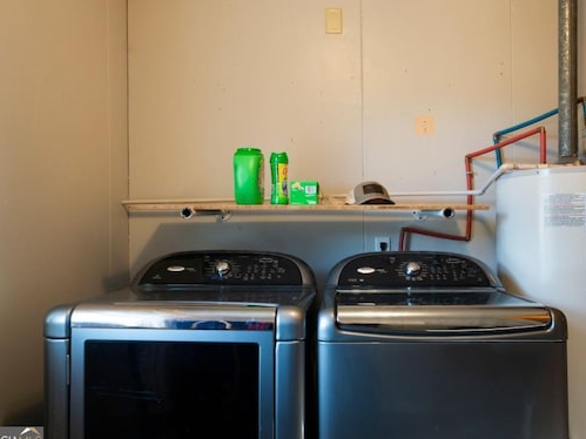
End to end, the washer lid at (438,312) spans about 2 ft.
The maximum extent of the wooden shelf at (288,209) is roughly 4 ft.
The distance separating the wooden shelf at (288,209) and the washer lid at (438,312) is roughly 2 ft.
From the camera's viewpoint, the farther of the washer lid at (438,312) and the wooden shelf at (288,209) is the wooden shelf.
